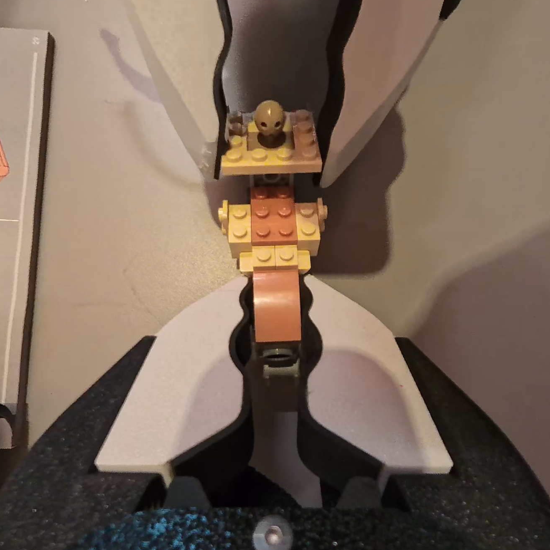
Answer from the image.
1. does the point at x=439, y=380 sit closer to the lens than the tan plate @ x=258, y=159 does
yes
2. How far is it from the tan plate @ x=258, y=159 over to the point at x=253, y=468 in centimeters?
13.2 centimeters
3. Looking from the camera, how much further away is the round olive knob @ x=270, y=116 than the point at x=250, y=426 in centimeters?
3.8 centimeters
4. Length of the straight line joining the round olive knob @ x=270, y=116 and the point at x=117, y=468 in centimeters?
10.3 centimeters
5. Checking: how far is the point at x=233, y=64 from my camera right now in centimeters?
18.3 centimeters
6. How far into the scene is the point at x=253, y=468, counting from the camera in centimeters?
14.8 centimeters
